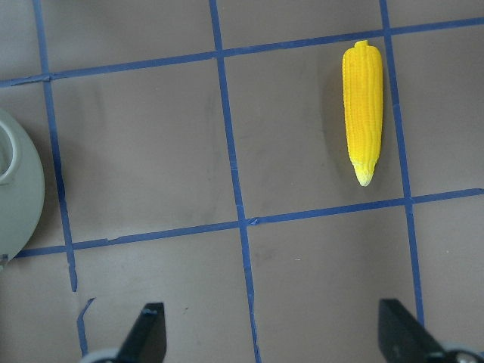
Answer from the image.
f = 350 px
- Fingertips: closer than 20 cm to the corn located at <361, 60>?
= No
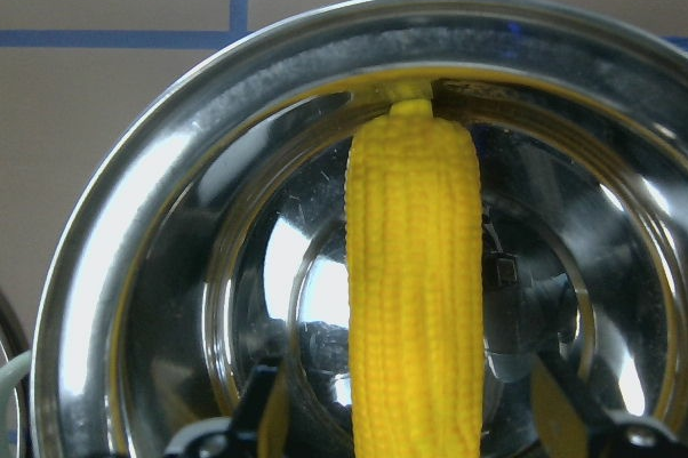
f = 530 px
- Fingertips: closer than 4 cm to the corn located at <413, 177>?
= No
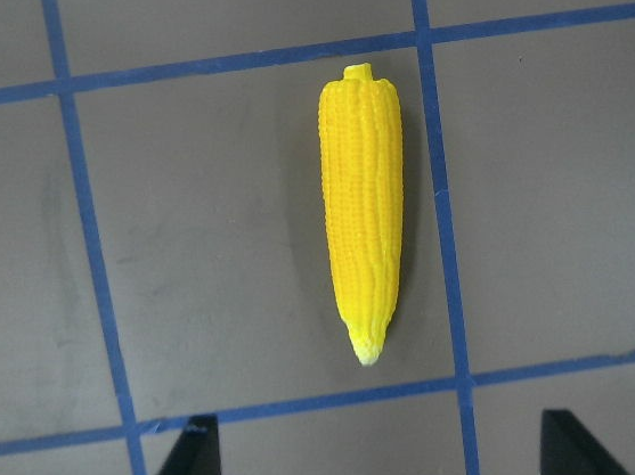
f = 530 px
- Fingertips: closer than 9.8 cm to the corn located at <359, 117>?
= No
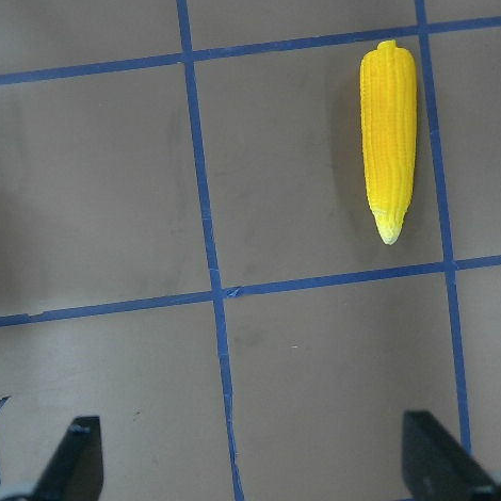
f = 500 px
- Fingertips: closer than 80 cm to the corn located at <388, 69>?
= Yes
